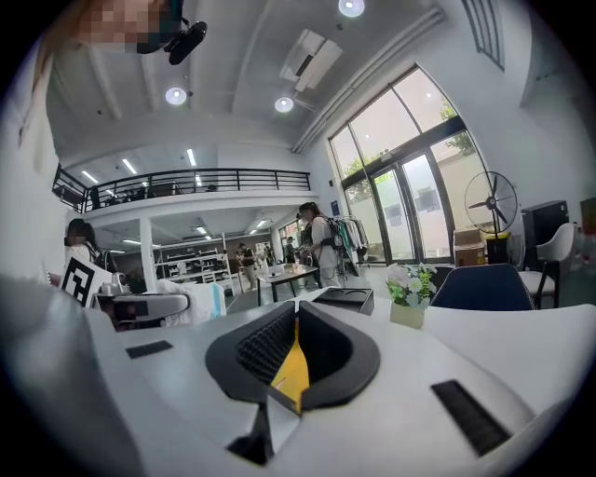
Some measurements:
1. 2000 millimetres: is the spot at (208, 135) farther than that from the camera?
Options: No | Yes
Yes
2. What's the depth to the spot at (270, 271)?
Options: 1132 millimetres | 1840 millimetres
1840 millimetres
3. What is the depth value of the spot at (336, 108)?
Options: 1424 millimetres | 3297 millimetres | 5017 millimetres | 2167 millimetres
3297 millimetres
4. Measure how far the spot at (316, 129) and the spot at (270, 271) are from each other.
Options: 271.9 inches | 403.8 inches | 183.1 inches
183.1 inches
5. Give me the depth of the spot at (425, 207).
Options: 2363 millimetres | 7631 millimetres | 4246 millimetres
2363 millimetres
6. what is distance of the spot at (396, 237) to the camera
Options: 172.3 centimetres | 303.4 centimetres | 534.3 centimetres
303.4 centimetres
